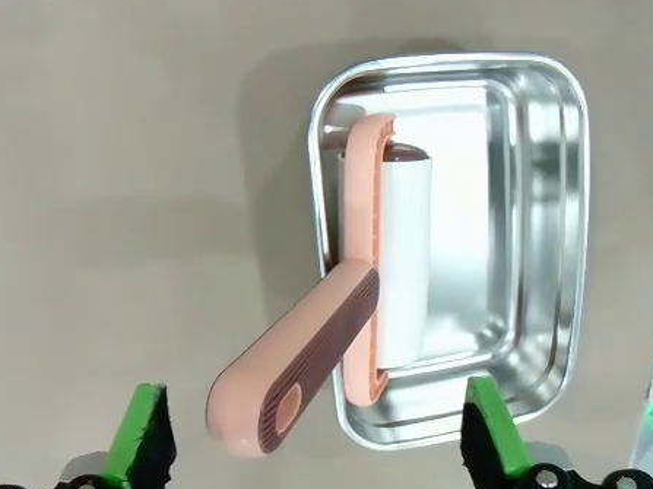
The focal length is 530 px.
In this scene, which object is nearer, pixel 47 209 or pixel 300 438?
pixel 47 209

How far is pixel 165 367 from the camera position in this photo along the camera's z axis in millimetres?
282

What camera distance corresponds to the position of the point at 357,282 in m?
0.198

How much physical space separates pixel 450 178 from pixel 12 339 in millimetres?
261

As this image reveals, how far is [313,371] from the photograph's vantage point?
0.512 ft

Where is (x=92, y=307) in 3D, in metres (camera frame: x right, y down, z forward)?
(-0.126, 0.034, 0.266)

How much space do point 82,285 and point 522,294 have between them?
24.4 centimetres

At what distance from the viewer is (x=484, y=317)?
0.989 ft

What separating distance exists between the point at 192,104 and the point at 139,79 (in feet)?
0.095

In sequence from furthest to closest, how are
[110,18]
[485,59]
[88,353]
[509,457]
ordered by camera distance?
[88,353], [110,18], [485,59], [509,457]

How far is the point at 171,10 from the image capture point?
23.0 centimetres

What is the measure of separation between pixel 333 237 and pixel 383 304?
3.7 centimetres

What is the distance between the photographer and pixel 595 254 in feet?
0.991

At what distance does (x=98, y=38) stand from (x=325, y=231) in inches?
5.72

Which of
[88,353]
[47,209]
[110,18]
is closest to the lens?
[110,18]

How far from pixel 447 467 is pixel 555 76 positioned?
257 millimetres

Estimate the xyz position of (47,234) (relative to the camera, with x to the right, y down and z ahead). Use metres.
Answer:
(-0.145, -0.006, 0.251)

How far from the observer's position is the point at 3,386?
271 mm

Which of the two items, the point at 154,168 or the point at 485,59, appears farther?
the point at 154,168

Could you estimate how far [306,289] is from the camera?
28.0cm

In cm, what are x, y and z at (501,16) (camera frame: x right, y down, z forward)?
(9.3, -12.0, 25.3)

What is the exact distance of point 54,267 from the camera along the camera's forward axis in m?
0.257

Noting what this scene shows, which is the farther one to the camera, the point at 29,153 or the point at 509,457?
the point at 29,153
